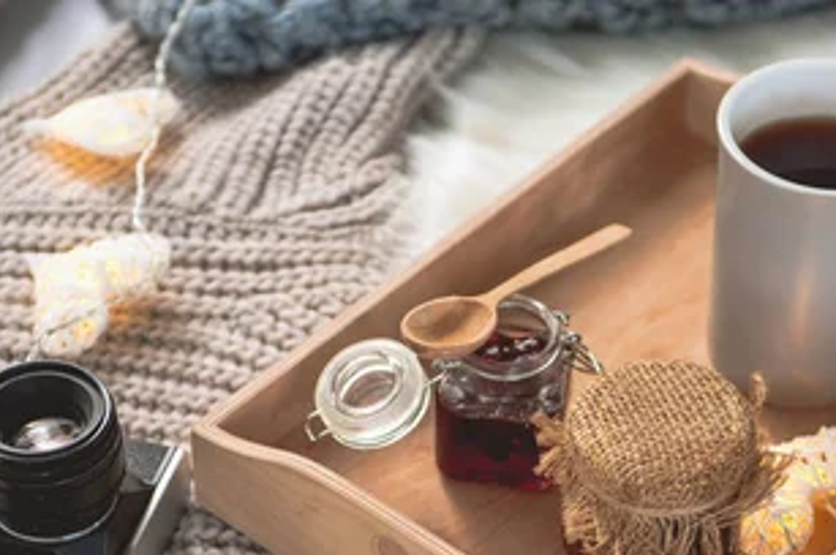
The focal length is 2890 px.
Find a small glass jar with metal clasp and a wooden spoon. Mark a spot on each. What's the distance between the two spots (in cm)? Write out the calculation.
Small glass jar with metal clasp: pixel (461, 395), depth ~ 108.6 cm
Wooden spoon: pixel (480, 308), depth ~ 108.0 cm
Difference across the image ~ 3.3 cm
Depth difference = 108.6 - 108.0 = 0.6 cm
Straight-line distance = sqrt(difference across the image**2 + depth difference**2) = sqrt(3.3**2 + 0.6**2) = 3.4 cm
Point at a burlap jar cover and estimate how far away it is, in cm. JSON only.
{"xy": [657, 472], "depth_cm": 101.0}
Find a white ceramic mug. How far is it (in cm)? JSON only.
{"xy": [834, 240], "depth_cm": 106.4}
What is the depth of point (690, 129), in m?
1.221
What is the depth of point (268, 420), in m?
1.114
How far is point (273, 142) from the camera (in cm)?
122.0
